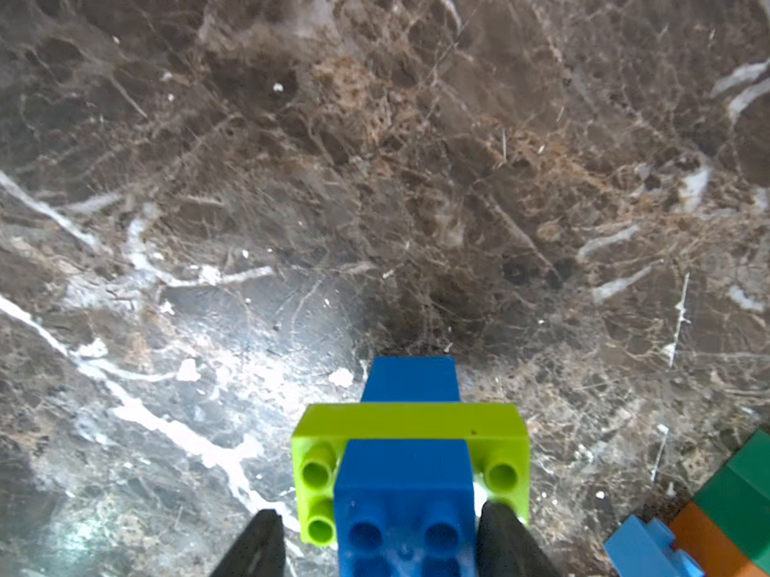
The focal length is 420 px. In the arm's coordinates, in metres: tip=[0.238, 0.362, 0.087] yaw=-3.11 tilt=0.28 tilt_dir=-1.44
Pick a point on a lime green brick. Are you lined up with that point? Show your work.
Lime green brick: pixel (485, 424)
Where the gripper would land: (385, 529)
Gap right in the image ≈ 0.026 m
Gap up in the image ≈ 0.015 m
Image right, in the arm's axes = (cos(yaw), sin(yaw)) = (cos(-3.11), sin(-3.11)) = (-1.000, -0.032)
Image up, in the arm's axes = (-sin(yaw), cos(yaw)) = (0.032, -1.000)
Move = gap right * image right + gap up * image up = 0.026 * (-1.000, -0.032) + 0.015 * (0.032, -1.000) = (-0.026, -0.016) m
New position = tip + move = (0.238, 0.362) + (-0.026, -0.016) = (0.212, 0.346) m
Distance to move = sqrt((-0.026)^2 + (-0.016)^2) = 0.031 m
Lined up (within 0.02 m)? 0.031 >= 0.02, so no
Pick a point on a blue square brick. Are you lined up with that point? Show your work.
Blue square brick: pixel (403, 483)
Where the gripper would land: (385, 529)
Gap right in the image ≈ 0.004 m
Gap up in the image ≈ 0.012 m
Image right, in the arm's axes = (cos(yaw), sin(yaw)) = (cos(-3.11), sin(-3.11)) = (-1.000, -0.032)
Image up, in the arm's axes = (-sin(yaw), cos(yaw)) = (0.032, -1.000)
Move = gap right * image right + gap up * image up = 0.004 * (-1.000, -0.032) + 0.012 * (0.032, -1.000) = (-0.004, -0.012) m
New position = tip + move = (0.238, 0.362) + (-0.004, -0.012) = (0.234, 0.350) m
Distance to move = sqrt((-0.004)^2 + (-0.012)^2) = 0.013 m
Lined up (within 0.02 m)? 0.013 < 0.02, so yes
